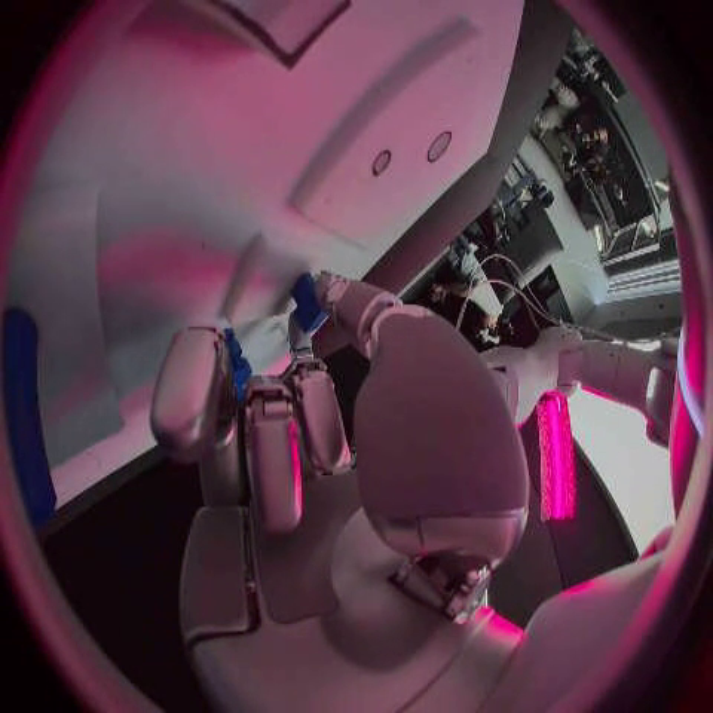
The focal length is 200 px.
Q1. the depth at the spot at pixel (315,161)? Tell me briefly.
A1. About 68 millimeters.

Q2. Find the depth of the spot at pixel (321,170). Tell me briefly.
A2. I'd say 70 millimeters.

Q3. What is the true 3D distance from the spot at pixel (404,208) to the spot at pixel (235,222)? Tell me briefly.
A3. About 134 millimeters, straight-line.

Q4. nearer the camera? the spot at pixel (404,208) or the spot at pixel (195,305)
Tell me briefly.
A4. I'd say the spot at pixel (195,305).

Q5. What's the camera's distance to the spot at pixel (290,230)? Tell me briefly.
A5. Roughly 90 millimeters from the viewpoint.

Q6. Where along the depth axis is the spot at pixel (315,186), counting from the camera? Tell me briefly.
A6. It's about 74 millimeters away.

